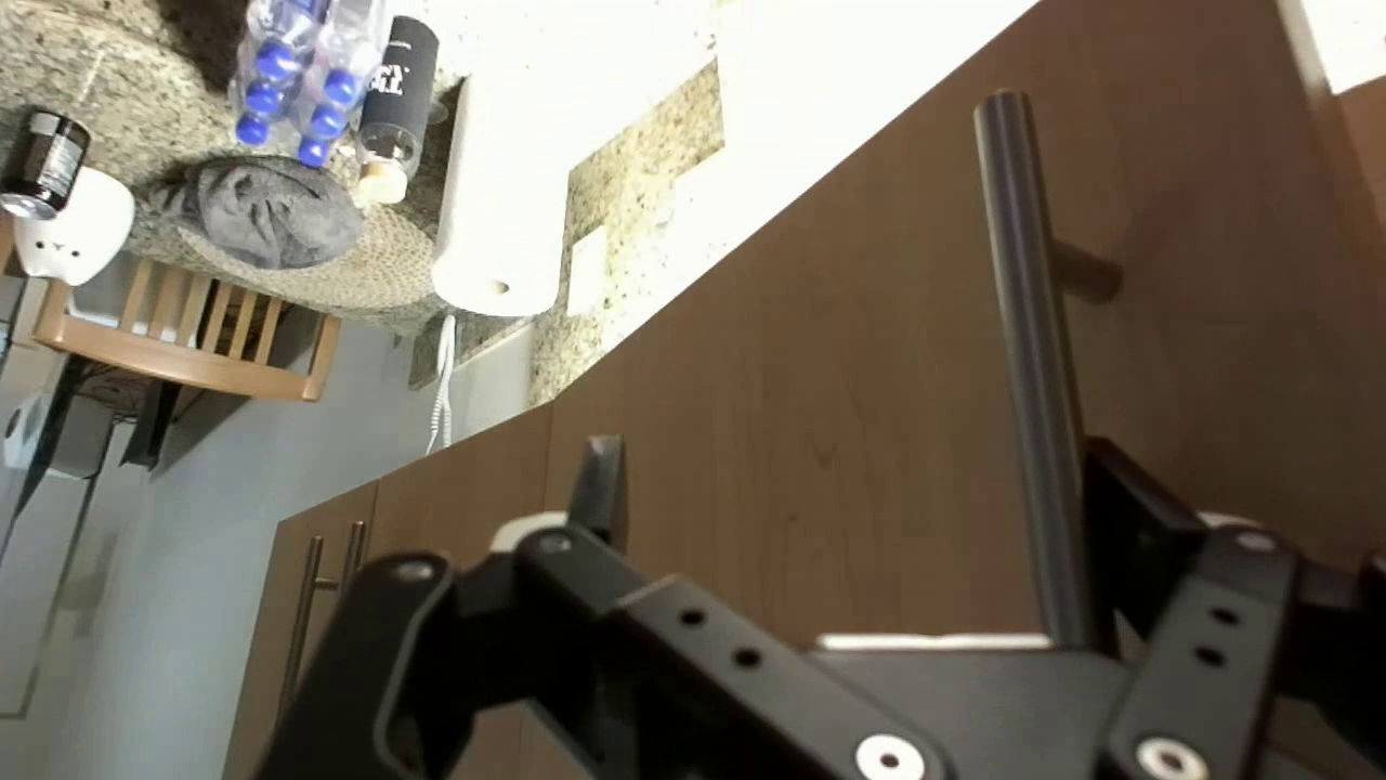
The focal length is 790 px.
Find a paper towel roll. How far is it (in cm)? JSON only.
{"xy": [498, 252], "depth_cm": 96.6}
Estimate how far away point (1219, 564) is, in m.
0.111
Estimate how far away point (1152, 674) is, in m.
0.082
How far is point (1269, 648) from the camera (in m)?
0.087
